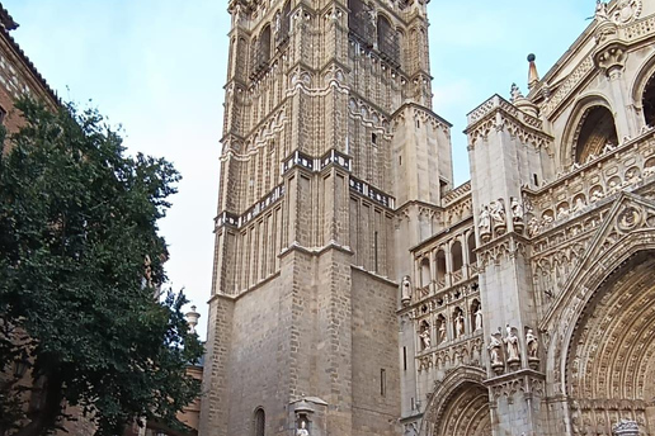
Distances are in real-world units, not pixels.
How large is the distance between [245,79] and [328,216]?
11747 millimetres

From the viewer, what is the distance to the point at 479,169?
2145cm

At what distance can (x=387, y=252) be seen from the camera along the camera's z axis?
85.1 ft

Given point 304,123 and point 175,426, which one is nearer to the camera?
point 175,426

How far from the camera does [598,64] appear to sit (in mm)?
20554

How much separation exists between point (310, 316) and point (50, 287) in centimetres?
1247

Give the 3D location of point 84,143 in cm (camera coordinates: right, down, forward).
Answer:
(-498, -152, 1362)

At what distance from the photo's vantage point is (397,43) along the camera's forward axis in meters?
33.2

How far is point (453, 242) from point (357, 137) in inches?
277

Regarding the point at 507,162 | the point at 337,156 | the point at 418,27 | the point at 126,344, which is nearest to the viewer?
the point at 126,344

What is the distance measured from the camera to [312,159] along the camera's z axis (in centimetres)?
2600

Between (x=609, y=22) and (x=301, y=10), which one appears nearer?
(x=609, y=22)

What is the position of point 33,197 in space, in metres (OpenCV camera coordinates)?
(-5.06, -0.35, 11.45)

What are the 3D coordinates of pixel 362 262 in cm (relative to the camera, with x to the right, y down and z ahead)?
(136, 174, 2476)

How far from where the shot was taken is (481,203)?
20.9m

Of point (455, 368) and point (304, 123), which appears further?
point (304, 123)

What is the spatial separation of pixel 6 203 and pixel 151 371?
409cm

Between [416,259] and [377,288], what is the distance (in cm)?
200

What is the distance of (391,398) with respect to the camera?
75.1ft

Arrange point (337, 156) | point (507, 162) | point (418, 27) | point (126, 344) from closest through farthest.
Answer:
point (126, 344) < point (507, 162) < point (337, 156) < point (418, 27)

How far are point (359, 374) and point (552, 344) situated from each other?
7.46 meters

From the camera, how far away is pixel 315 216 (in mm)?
24808

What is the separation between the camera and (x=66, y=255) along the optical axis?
1222 cm
